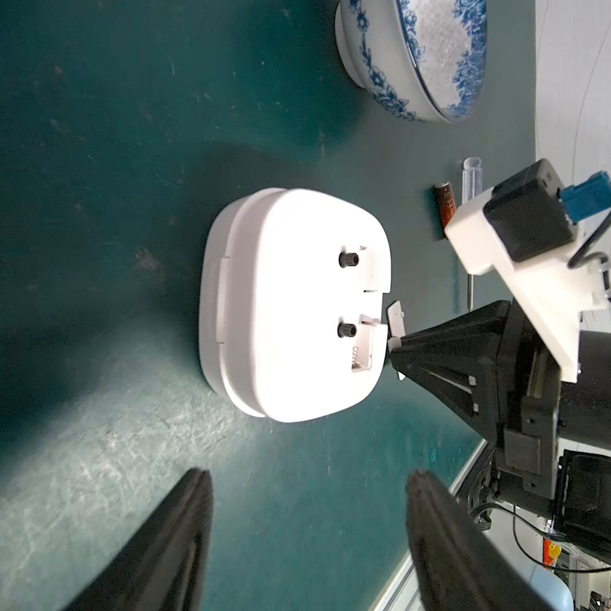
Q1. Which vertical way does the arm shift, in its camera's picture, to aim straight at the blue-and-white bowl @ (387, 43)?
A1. up

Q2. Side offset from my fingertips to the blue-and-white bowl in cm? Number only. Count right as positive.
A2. +3.4

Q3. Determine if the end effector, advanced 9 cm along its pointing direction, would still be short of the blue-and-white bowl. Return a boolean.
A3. true

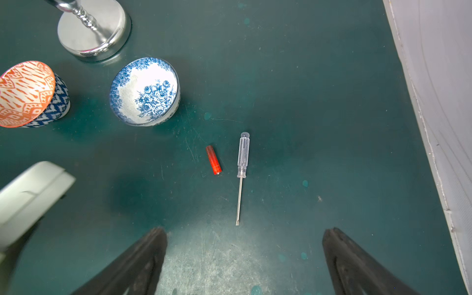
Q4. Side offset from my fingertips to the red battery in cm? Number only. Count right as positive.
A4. -5.5

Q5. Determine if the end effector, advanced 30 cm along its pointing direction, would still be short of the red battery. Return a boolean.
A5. false

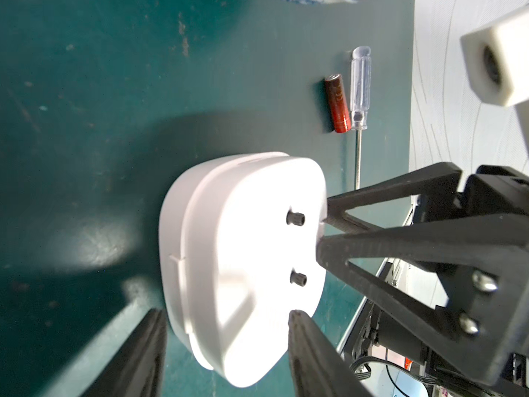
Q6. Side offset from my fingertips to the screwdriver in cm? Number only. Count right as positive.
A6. +13.1

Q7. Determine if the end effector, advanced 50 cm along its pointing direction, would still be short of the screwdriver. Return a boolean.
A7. false

